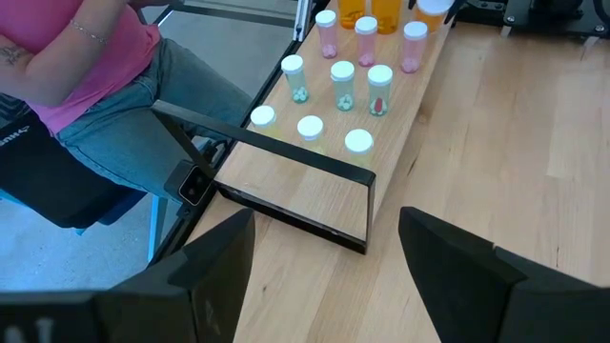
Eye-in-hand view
Before approaching the orange bottle at (346, 13), the arm must first move 51 mm right and 113 mm up.
The three-part move needed to put the fingertips on the small pink medicine bottle at (416, 29) is 121 mm right, 84 mm up and 303 mm forward.
